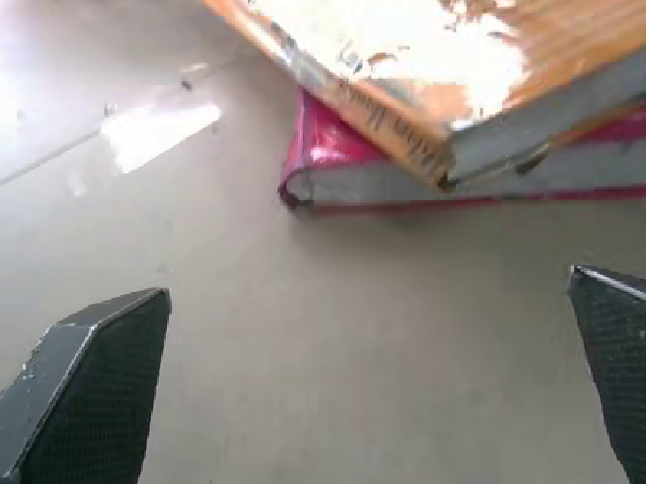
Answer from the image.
Question: Let me check the distance from pixel column 457, row 117 to the books seen at column 478, row 55.
Answer: 36 mm

Question: How much distance separates the camera from pixel column 392, row 303?
Answer: 186 mm

Question: What distance is the books seen at column 478, row 55 from the camera at?
Answer: 193 mm

Question: Would you say pixel column 225, row 255 is behind pixel column 457, row 117, depth-wise, from the camera's view?
Answer: yes

Question: How far away from the viewer does pixel column 111, row 219 sit?
Answer: 225 mm

Question: Is the camera closer to pixel column 97, row 215 than to pixel column 506, row 468?
Answer: no

